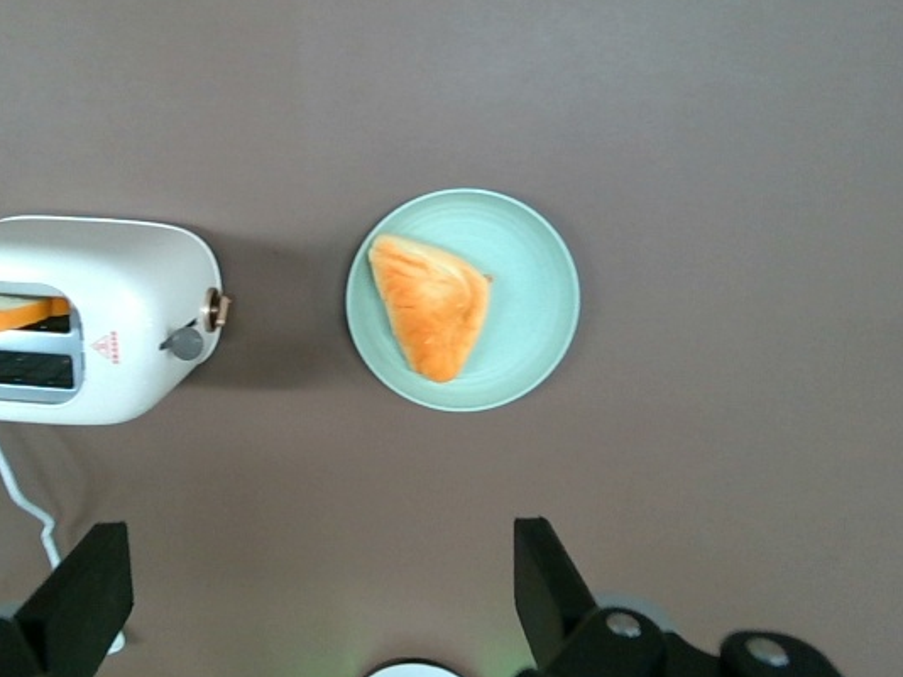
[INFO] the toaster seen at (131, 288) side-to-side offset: left by 0.16m
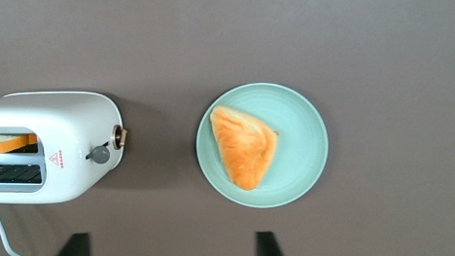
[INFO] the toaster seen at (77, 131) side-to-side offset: left by 0.15m
